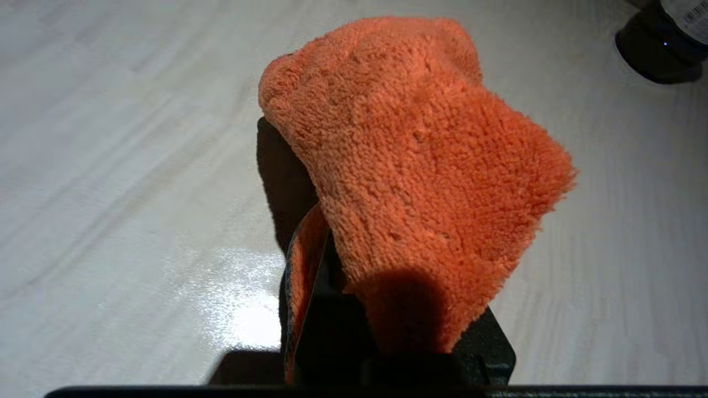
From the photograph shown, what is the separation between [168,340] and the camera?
0.368 ft

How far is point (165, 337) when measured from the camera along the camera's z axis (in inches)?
4.42

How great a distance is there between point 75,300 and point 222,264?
0.045 metres

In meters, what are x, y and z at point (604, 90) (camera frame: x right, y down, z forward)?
(0.151, -0.067, 0.213)

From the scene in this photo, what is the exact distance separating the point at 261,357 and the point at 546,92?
198mm

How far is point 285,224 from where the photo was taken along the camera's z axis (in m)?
0.136

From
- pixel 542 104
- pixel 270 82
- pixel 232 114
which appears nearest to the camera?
pixel 270 82

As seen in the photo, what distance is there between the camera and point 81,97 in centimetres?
13.8

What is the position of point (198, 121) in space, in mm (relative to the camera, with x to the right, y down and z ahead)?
(-65, -32, 145)

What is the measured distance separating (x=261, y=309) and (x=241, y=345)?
0.013 m

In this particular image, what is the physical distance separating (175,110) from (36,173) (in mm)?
51

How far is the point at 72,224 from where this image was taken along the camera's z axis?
0.119 m

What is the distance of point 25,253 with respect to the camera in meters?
0.113

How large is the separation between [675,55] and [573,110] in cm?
9.3

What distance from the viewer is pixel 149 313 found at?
0.114 meters

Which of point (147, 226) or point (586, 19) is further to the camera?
point (586, 19)

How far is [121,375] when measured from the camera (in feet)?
0.347

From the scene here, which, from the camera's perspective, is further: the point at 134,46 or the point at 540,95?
the point at 540,95

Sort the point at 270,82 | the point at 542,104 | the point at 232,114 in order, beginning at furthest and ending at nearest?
the point at 542,104
the point at 232,114
the point at 270,82

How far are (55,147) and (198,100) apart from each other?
0.053 meters

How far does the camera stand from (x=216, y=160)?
0.460 feet

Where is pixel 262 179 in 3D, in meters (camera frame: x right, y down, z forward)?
(-0.037, -0.008, 0.141)
